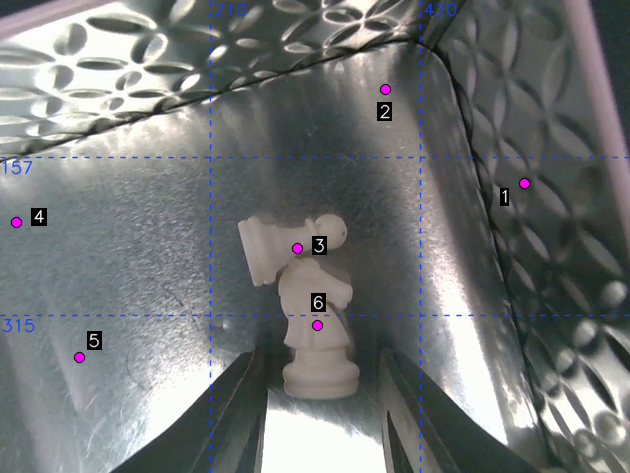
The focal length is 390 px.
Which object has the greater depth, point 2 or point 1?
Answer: point 2
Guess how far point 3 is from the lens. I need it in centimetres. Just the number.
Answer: 9.3
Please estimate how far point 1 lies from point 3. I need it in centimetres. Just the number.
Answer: 5.0
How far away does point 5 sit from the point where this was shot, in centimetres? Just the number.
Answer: 10.1
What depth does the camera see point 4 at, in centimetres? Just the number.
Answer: 9.9
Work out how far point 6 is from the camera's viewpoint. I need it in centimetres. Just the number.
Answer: 8.9
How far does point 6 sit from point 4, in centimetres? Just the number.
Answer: 8.2
